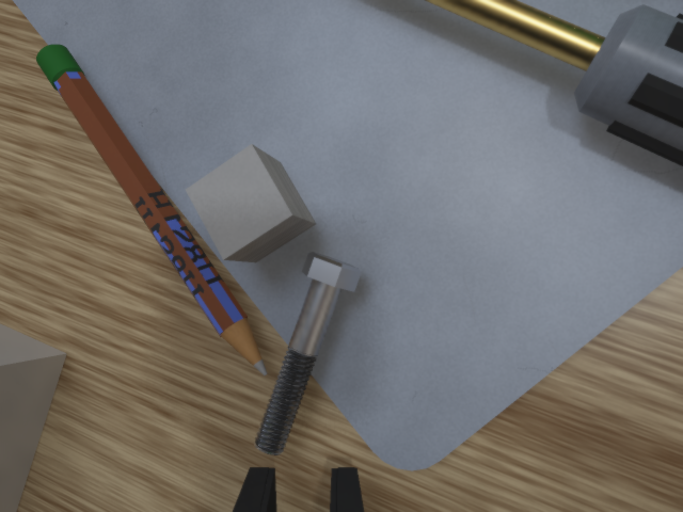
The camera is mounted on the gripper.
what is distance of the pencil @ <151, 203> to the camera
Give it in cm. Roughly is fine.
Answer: 14 centimetres
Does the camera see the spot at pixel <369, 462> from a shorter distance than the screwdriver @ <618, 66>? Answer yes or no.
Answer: no
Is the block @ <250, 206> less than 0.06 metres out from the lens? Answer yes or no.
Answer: no
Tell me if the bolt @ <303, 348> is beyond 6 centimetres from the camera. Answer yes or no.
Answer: yes
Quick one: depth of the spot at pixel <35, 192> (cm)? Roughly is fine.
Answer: 16 centimetres
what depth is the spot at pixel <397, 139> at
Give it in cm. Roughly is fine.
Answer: 13 centimetres
